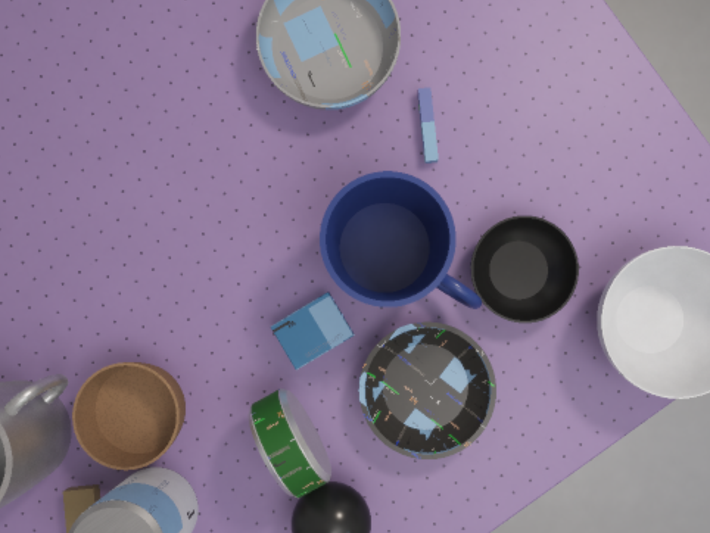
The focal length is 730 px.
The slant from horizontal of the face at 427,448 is 58 degrees.
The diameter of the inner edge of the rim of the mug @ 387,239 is 9 centimetres.
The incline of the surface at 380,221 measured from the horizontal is 0 degrees.
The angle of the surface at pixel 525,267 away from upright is 90 degrees.
